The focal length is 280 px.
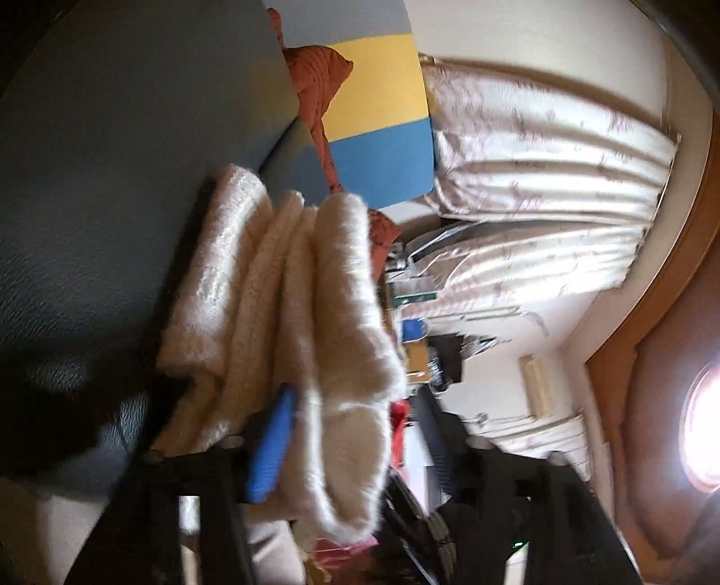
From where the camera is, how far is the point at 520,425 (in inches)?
104.73

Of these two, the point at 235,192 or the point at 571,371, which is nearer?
the point at 235,192

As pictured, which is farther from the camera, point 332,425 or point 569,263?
point 569,263

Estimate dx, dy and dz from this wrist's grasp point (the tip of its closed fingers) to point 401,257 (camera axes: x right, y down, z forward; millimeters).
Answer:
(280, -364, 1426)

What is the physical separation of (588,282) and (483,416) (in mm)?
1933

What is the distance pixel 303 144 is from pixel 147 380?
416 millimetres

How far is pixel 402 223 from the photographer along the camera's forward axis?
154.5 centimetres

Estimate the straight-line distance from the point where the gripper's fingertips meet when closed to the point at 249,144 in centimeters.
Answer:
22.8

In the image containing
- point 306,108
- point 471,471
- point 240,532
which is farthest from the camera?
point 306,108

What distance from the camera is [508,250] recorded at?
1.419 meters

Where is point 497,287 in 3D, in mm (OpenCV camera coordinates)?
(990, -181, 1712)

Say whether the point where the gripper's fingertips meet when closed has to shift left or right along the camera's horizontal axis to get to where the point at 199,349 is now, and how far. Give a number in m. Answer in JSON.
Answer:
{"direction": "left", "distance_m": 0.070}

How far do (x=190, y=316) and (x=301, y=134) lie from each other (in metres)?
0.394

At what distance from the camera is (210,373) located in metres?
0.115

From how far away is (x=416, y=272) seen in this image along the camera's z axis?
1.609 meters

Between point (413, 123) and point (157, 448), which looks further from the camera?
point (413, 123)

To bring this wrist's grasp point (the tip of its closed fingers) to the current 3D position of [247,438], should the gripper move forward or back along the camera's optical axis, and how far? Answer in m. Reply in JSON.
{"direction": "back", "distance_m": 0.054}

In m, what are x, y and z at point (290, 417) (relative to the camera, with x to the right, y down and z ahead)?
(-0.024, 0.041, 0.101)

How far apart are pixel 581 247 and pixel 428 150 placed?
125.0 cm

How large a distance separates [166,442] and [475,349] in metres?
2.280

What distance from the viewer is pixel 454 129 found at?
2.985 ft

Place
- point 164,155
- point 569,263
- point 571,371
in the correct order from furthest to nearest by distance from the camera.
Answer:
point 571,371 > point 569,263 > point 164,155

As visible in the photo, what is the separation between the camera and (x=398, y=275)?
5.238ft

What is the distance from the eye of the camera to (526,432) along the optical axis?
8.540 feet

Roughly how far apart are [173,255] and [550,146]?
1.488 metres

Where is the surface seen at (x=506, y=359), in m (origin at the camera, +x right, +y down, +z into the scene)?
(1.901, 0.561, 3.015)

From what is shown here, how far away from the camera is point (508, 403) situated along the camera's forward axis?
2802mm
